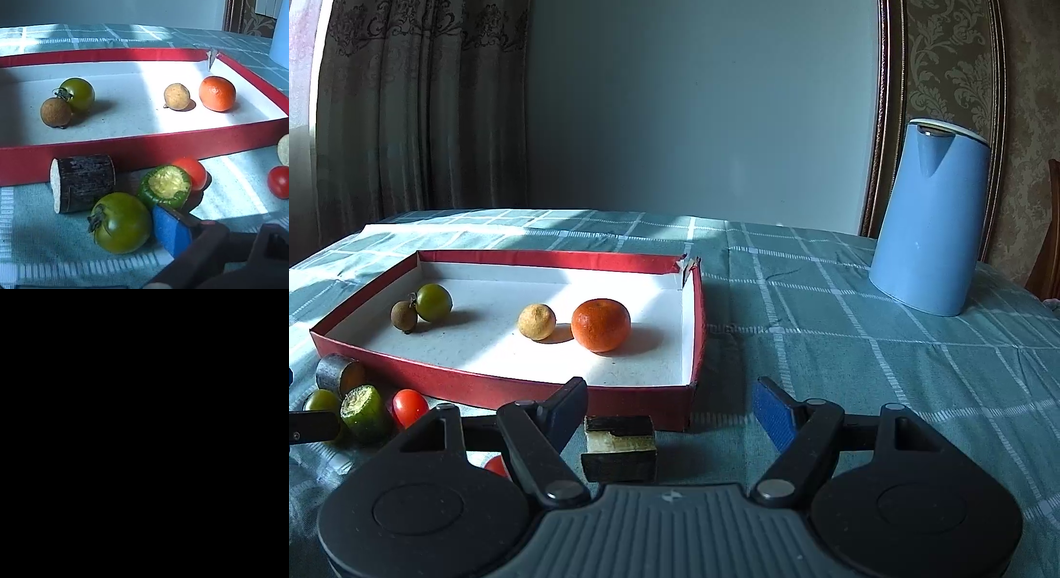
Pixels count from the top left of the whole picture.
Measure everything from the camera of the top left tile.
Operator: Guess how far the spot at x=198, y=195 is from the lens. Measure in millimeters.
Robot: Estimated at 212 mm.
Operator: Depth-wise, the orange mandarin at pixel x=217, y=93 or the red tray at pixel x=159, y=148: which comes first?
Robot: Going with the red tray.
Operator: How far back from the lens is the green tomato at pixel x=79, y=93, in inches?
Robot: Looks like 10.1 in.
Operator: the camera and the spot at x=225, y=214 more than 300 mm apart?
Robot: no
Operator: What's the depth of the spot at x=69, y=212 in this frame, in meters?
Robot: The spot at x=69, y=212 sits about 0.177 m away.
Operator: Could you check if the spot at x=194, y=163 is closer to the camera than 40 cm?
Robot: yes
